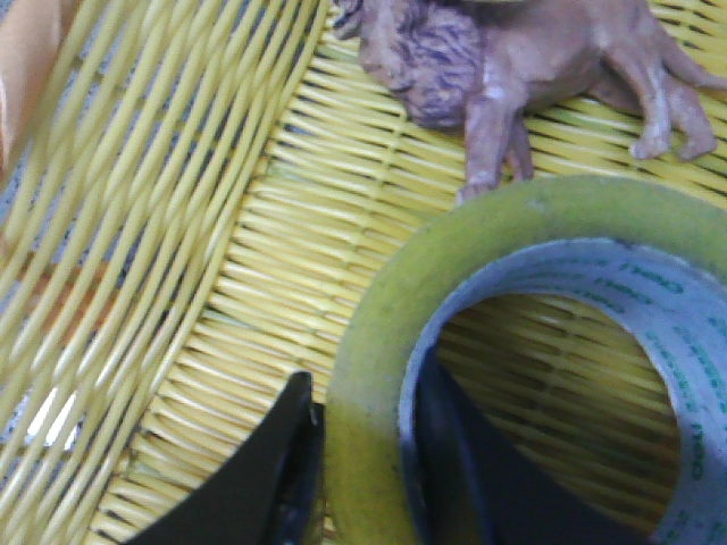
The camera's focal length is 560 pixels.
In this image, the depth of the surface at (102, 234) is roughly 140 mm.
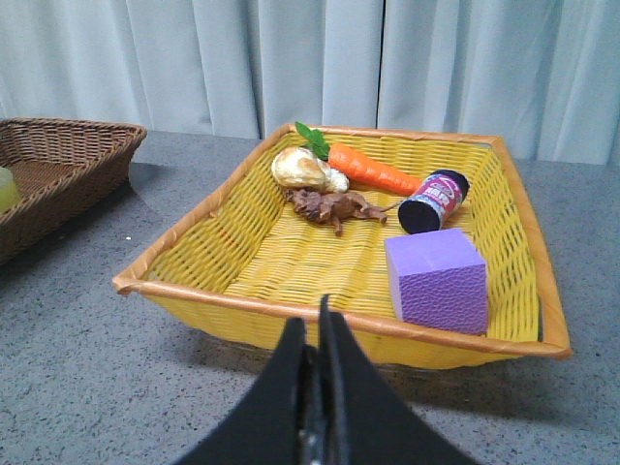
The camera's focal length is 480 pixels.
In this image, the depth of the surface at (356, 89) is roughly 717 mm.
